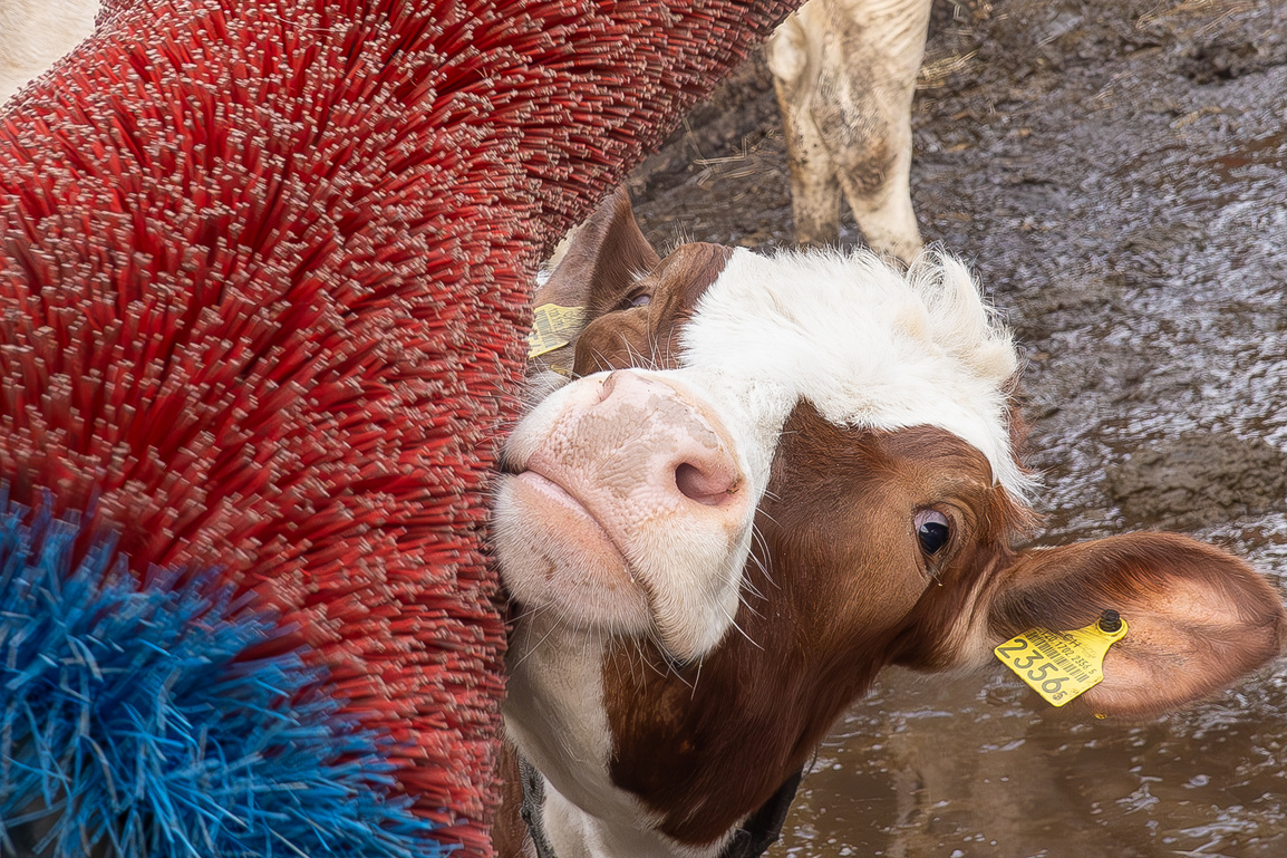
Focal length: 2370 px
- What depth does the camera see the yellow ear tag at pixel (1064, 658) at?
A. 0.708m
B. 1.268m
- B
